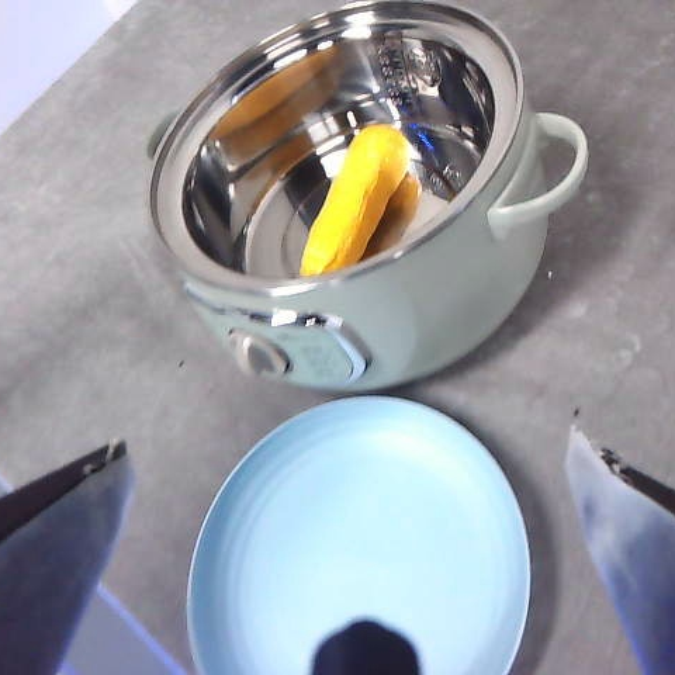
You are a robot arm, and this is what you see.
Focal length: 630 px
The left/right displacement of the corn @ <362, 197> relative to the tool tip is 0.5 cm right.
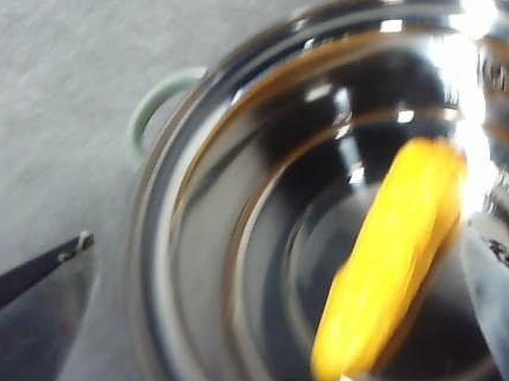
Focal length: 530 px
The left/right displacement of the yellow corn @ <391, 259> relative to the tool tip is 5.1 cm right.
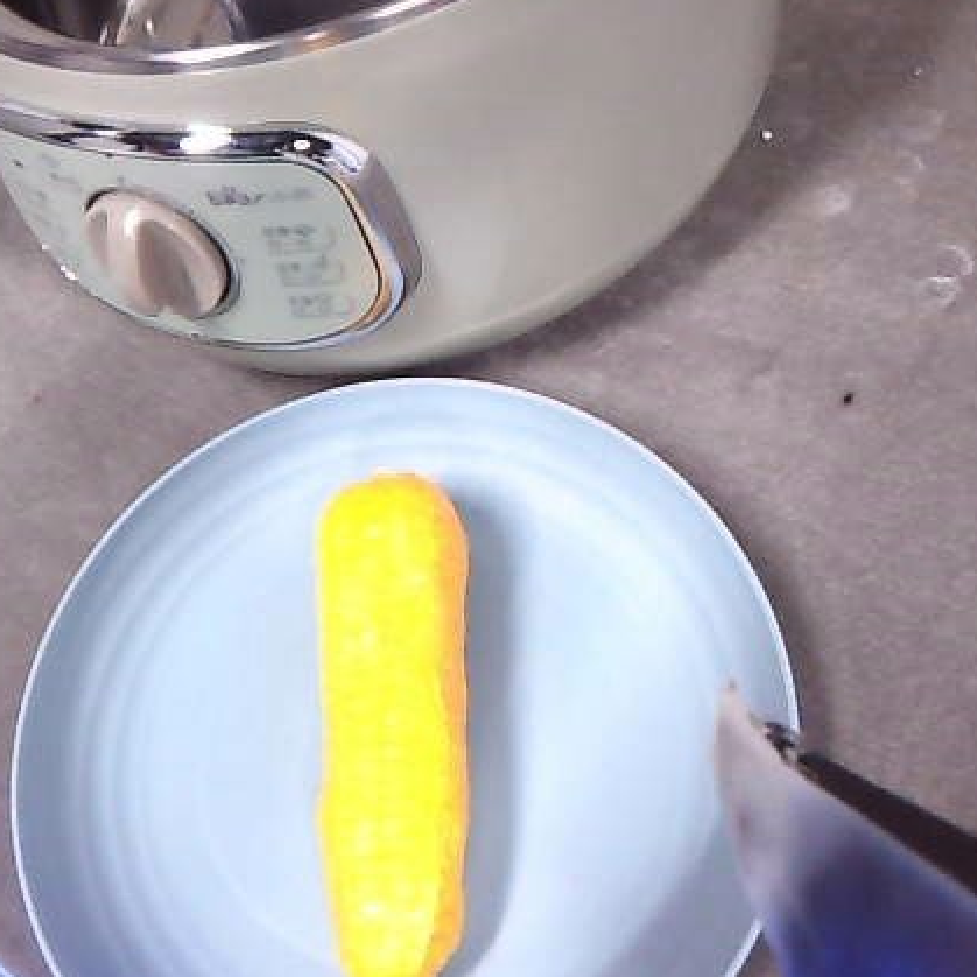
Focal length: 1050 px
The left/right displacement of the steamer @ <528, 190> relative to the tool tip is 4.2 cm right.
